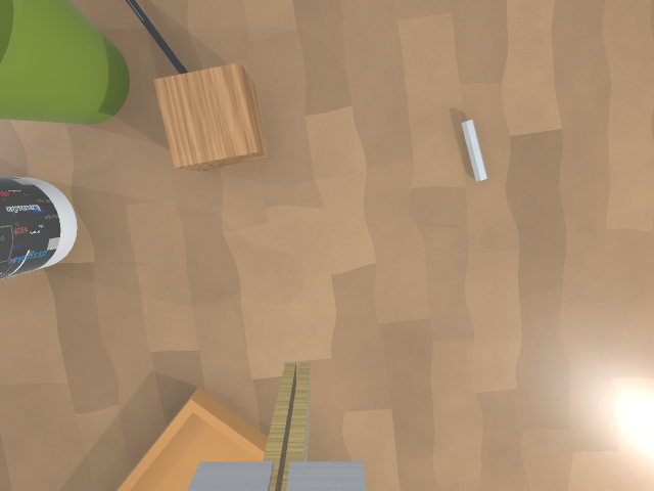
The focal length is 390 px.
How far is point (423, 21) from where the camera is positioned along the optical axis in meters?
0.22

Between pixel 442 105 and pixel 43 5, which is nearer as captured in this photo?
pixel 43 5

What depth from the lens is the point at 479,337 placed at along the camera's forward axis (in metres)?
0.25

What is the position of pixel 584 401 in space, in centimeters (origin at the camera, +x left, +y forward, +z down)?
(-16.8, 25.6, 10.2)

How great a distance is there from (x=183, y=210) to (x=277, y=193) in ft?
0.19

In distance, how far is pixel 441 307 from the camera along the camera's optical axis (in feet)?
0.81

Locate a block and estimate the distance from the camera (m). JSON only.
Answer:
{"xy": [213, 118], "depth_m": 0.191}

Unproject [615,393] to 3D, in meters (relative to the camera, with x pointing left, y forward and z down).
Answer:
(-0.188, 0.255, 0.096)

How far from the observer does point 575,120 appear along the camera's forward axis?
0.757 ft

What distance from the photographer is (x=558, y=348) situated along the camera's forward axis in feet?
0.82

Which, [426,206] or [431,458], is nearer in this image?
[426,206]

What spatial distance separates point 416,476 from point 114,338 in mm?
220

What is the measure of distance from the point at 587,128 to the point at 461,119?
7.5 cm

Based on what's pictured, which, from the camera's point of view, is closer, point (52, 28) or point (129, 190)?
point (52, 28)

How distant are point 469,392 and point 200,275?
0.621 ft

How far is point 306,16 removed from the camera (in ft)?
0.73

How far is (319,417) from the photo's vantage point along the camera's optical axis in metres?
0.26

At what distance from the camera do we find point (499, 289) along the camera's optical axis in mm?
246

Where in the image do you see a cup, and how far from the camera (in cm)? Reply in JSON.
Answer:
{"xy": [57, 64], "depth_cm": 16.0}
